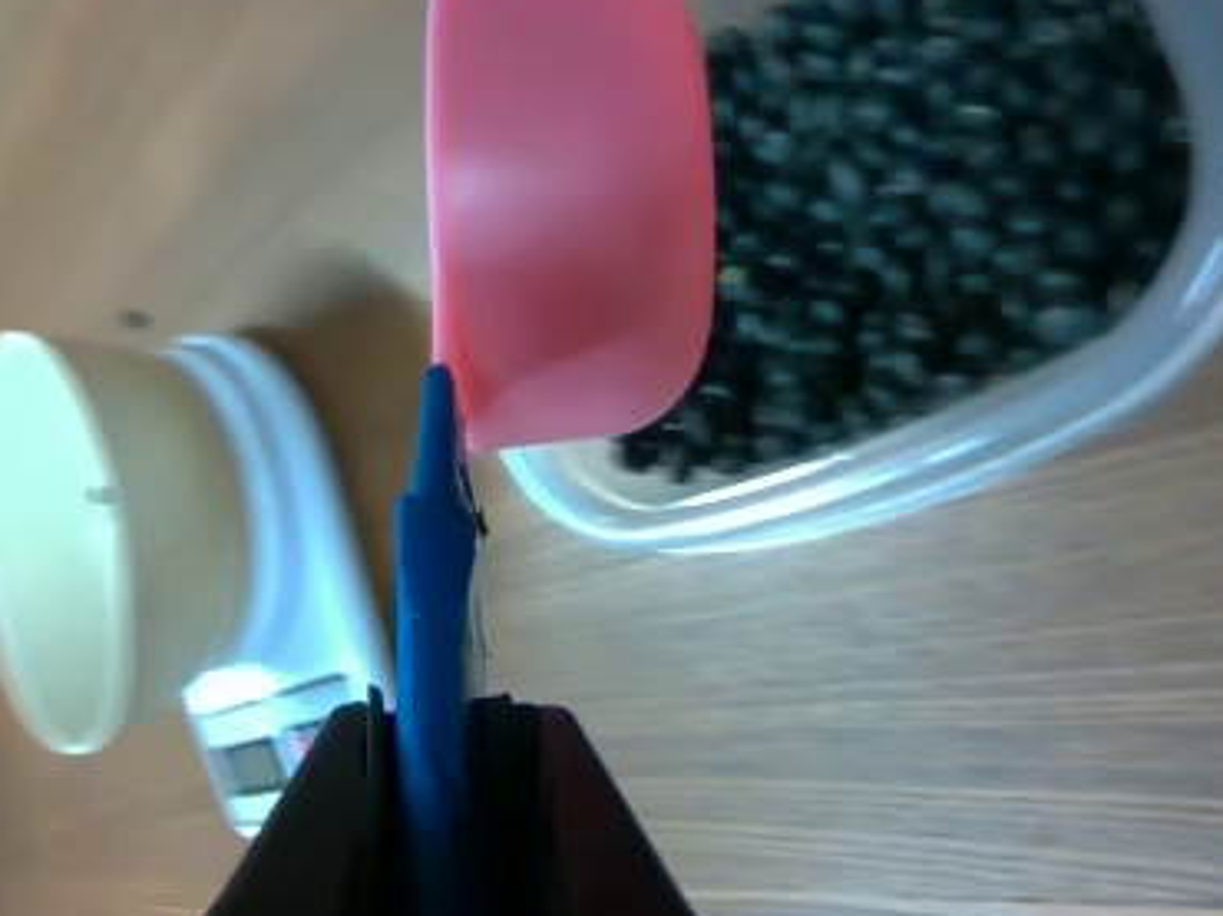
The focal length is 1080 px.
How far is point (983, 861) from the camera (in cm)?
24.8
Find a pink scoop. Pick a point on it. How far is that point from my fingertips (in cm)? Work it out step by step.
Where the fingertips would meet: at (459, 759), depth: about 9.5 cm
Pink scoop: at (573, 147), depth: about 12.5 cm
Forward = object depth - fingertip depth = 12.5 - 9.5 = 3.0 cm
Right of the fingertips: about 1.3 cm
Down from the fingertips: about -6.0 cm
Distance = sqrt(forward^2 + right^2 + down^2) = sqrt(3.0^2 + 1.3^2 + (-6.0)^2) = 6.8 cm
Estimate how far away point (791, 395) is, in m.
0.222
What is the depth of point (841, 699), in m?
0.273
